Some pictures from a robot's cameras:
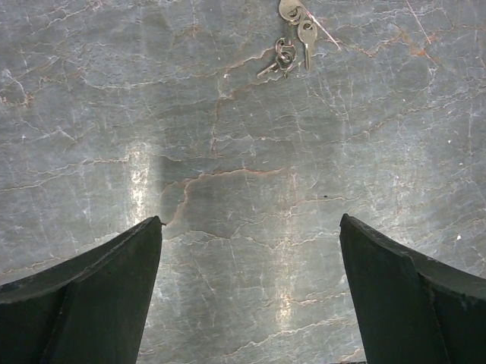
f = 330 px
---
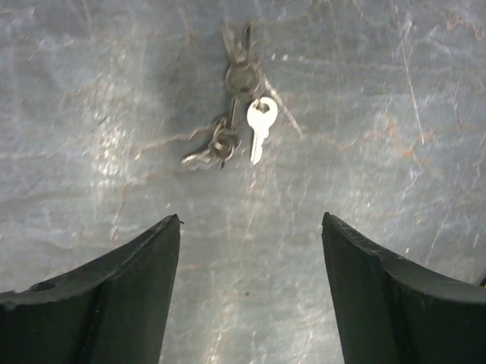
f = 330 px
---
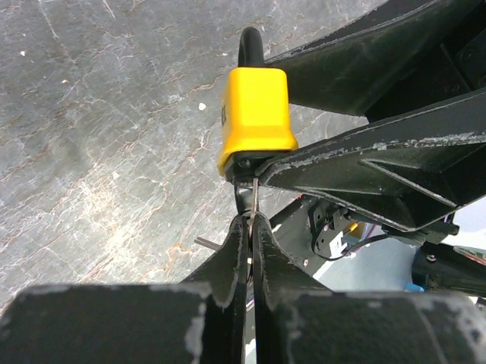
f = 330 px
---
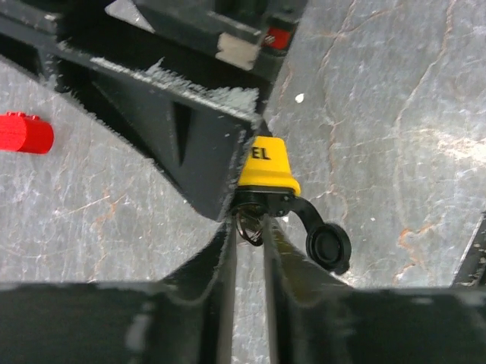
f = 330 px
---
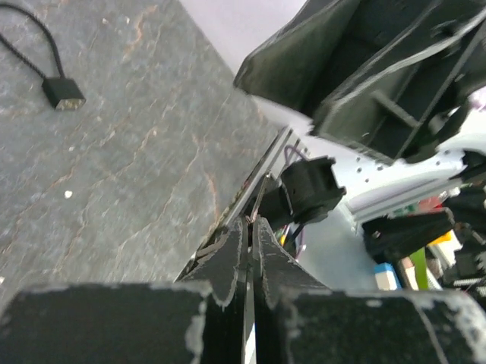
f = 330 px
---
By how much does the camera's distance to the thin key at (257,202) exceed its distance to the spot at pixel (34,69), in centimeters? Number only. 15.1
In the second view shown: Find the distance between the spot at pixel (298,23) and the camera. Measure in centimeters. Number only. 18.1
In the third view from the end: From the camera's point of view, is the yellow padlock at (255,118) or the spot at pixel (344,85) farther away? spot at pixel (344,85)
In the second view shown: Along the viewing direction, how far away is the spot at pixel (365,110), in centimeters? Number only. 20.8
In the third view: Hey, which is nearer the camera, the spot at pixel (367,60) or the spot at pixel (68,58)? spot at pixel (367,60)
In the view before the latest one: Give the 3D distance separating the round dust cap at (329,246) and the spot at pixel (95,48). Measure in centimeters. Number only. 11.4
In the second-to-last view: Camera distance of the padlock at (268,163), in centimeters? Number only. 15.8
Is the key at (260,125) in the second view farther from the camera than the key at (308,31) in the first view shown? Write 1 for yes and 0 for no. 0
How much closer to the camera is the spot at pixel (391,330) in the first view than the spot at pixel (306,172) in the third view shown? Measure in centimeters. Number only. 2.5
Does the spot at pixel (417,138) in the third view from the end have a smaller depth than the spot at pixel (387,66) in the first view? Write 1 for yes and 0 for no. 1
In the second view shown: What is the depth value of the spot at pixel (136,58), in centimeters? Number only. 17.6
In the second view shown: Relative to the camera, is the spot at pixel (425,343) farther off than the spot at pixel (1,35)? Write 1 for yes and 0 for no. 0
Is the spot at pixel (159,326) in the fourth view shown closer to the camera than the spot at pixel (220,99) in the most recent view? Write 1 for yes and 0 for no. 1
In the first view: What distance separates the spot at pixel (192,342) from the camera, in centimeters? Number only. 28.3
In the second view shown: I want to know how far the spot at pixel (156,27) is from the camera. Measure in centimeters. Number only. 17.2
